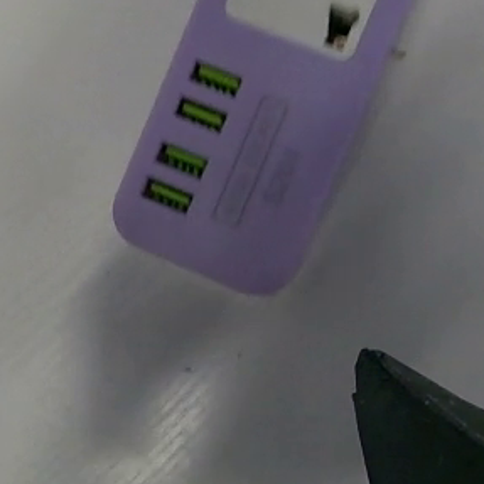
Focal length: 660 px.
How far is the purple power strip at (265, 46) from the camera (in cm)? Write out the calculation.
True size ≈ 4.7 cm
Edges: (193, 15), (373, 92)
Size in the image = sqrt((373 - 193)^2 + (92 - 15)^2) = 196 px
Distance = focal length * true size / size in the image = 660 * 4.7 / 196 = 15.8 cm
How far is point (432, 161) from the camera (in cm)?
18.1
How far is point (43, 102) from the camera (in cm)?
19.9
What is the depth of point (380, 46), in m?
0.155
